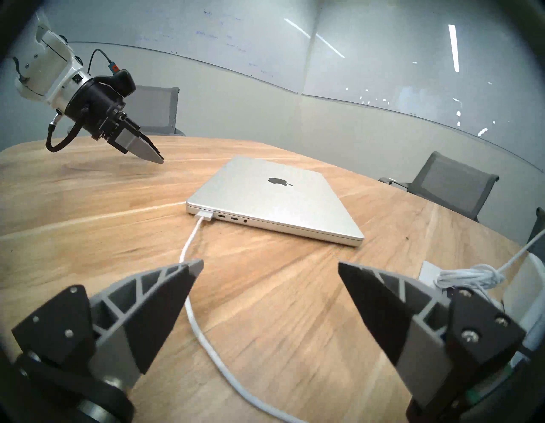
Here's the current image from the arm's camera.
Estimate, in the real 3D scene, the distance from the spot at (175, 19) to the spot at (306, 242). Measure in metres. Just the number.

2.166

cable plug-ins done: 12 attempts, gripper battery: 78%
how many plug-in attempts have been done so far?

12 attempts have been done so far.

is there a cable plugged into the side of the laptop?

yes, a white cable is plugged into its side.

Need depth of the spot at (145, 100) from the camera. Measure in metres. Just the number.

1.159

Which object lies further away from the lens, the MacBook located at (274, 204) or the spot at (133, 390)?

MacBook located at (274, 204)

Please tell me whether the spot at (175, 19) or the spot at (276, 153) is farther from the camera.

spot at (175, 19)

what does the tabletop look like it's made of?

light brown wood

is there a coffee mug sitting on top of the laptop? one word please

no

